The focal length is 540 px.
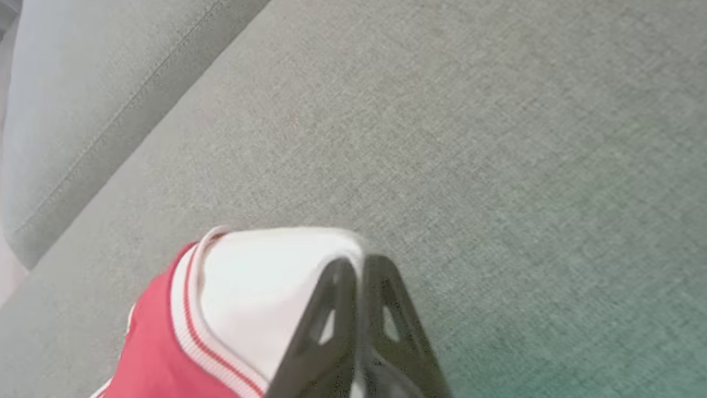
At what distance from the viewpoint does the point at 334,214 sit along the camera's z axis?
0.701 ft

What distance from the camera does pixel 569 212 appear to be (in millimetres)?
161

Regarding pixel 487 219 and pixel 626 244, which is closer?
pixel 626 244

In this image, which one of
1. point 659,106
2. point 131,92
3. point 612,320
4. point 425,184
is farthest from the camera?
point 131,92

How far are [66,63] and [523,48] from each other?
1.962 feet

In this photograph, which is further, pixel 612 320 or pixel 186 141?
pixel 186 141

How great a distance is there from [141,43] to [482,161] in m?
0.478

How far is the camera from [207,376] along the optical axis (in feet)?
0.512

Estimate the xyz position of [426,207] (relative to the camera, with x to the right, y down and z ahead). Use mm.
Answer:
(26, 3, 190)

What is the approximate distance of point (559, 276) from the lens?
0.503 feet

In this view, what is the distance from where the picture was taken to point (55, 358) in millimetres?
291

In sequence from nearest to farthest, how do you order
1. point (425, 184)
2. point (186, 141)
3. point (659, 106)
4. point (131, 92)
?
point (659, 106)
point (425, 184)
point (186, 141)
point (131, 92)

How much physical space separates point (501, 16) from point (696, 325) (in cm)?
13.6

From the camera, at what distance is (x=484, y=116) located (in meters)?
0.195

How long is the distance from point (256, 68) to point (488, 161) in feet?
0.601

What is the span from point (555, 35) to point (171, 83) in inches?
17.29

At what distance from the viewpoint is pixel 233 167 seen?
10.76 inches

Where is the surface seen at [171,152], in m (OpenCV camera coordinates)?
(-0.114, -0.029, 0.338)

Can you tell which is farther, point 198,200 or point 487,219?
point 198,200

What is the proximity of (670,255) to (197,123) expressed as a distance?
0.270 m

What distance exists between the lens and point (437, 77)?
21.8 centimetres

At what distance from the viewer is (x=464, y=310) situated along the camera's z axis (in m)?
0.164

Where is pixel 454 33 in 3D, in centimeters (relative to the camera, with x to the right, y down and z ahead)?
(4.2, -6.8, 22.6)
